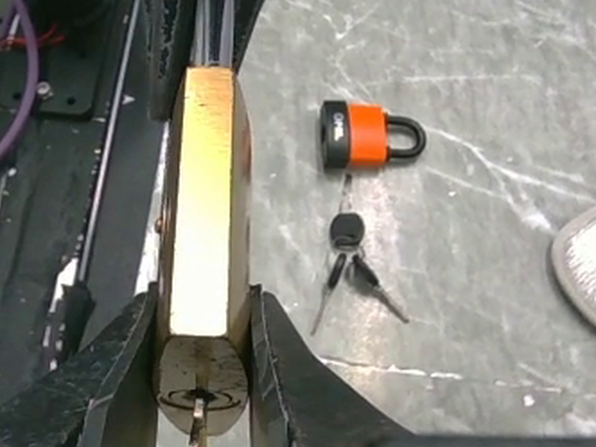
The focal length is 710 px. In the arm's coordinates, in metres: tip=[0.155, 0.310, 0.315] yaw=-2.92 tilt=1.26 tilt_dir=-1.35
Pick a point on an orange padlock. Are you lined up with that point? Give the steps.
Orange padlock: at (352, 128)
Going straight down, the gripper lands at: (203, 309)
Error right in the picture: about 0.082 m
Error up in the picture: about 0.199 m
Picture right, in the arm's axes = (cos(yaw), sin(yaw)) = (cos(-2.92), sin(-2.92)) = (-0.976, -0.220)
Picture up, in the arm's axes = (-sin(yaw), cos(yaw)) = (0.220, -0.976)
Move = error right * picture right + error up * picture up = 0.082 * (-0.976, -0.220) + 0.199 * (0.220, -0.976) = (-0.036, -0.212) m
New position = tip + move = (0.155, 0.310) + (-0.036, -0.212) = (0.119, 0.098) m
Distance to move = sqrt((-0.036)^2 + (-0.212)^2) = 0.215 m
Lined up (within 0.02 m)? 0.215 >= 0.02, so no
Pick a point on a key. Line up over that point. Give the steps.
Key: at (361, 270)
Going straight down, the gripper lands at: (203, 309)
Error right in the picture: about 0.084 m
Error up in the picture: about 0.104 m
Picture right, in the arm's axes = (cos(yaw), sin(yaw)) = (cos(-2.92), sin(-2.92)) = (-0.976, -0.220)
Picture up, in the arm's axes = (-sin(yaw), cos(yaw)) = (0.220, -0.976)
Move = error right * picture right + error up * picture up = 0.084 * (-0.976, -0.220) + 0.104 * (0.220, -0.976) = (-0.059, -0.120) m
New position = tip + move = (0.155, 0.310) + (-0.059, -0.120) = (0.096, 0.190) m
Distance to move = sqrt((-0.059)^2 + (-0.120)^2) = 0.134 m
Already lined up (within 0.02 m)? 0.134 >= 0.02, so no
